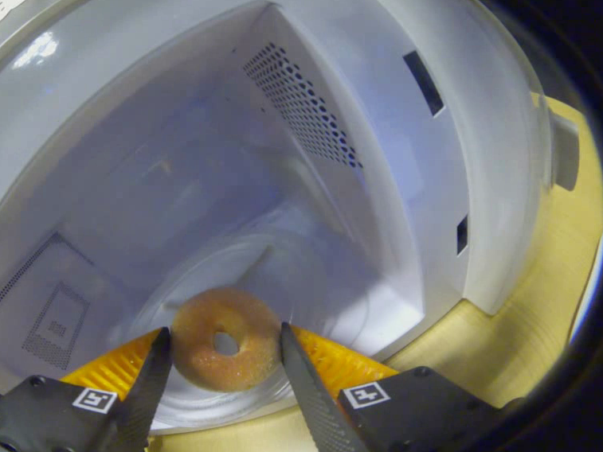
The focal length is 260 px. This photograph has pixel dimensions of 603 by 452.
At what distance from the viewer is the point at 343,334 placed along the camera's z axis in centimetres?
15.1

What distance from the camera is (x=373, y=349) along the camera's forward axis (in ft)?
0.440

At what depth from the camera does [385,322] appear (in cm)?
14.5

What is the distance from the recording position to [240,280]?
0.216 meters

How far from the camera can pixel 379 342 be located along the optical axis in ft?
0.446

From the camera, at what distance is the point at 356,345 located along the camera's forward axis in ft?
0.464

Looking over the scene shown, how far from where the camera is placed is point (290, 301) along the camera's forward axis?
188 millimetres

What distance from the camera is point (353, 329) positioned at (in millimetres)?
151

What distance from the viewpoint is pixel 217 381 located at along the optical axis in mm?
98
